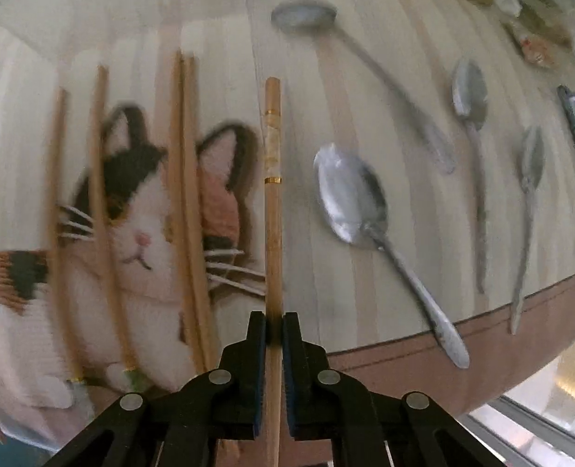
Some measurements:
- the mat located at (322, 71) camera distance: 13.6 cm
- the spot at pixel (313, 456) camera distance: 12.4 cm
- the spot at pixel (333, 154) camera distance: 13.3 cm
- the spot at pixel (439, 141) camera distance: 14.0 cm
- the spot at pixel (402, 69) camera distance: 14.1 cm
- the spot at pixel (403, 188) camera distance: 13.6 cm
